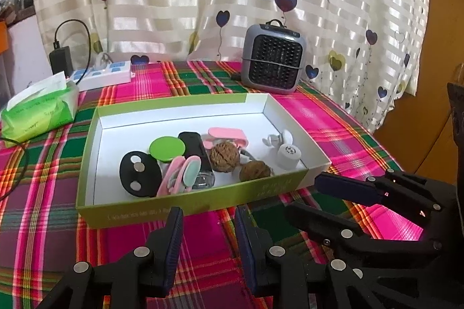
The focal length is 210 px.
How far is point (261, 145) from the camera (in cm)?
24.9
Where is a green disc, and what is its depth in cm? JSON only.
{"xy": [165, 149], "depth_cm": 18.6}
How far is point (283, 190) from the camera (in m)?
0.193
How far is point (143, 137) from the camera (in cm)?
24.0
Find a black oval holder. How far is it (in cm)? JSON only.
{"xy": [150, 178], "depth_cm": 17.8}
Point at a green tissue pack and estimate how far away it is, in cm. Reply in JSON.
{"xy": [46, 105], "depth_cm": 22.3}
